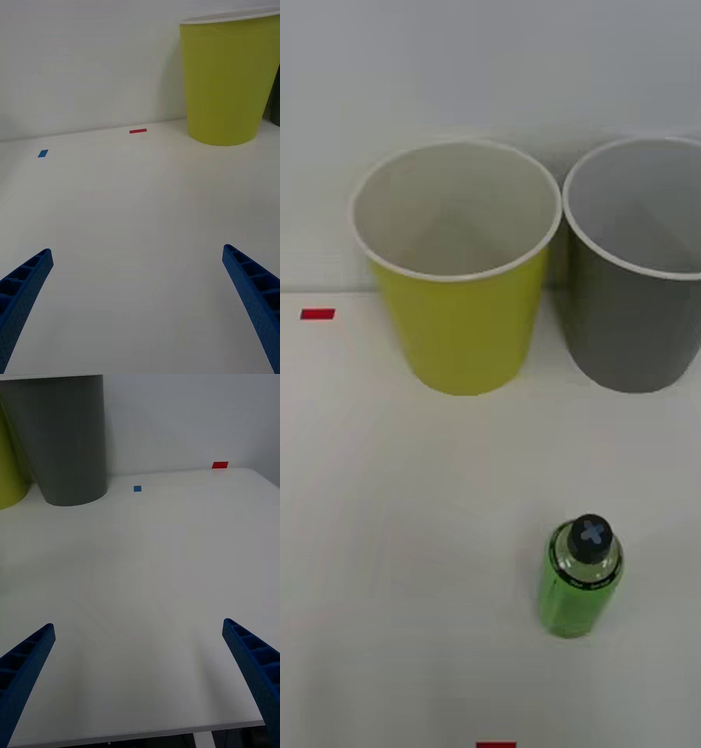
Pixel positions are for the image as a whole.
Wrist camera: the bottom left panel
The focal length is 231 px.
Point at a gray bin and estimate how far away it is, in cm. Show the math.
Pixel: (67, 438)
Edges: (19, 442), (104, 438)
Size in the image = sqrt((104 - 19)^2 + (442 - 438)^2) = 85 px
Physical size: about 16.9 cm
Depth = focal length * physical size / size in the image = 231 * 16.9 / 85 = 45.9 cm
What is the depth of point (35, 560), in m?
0.36
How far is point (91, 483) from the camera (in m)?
0.50
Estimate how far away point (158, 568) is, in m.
0.34
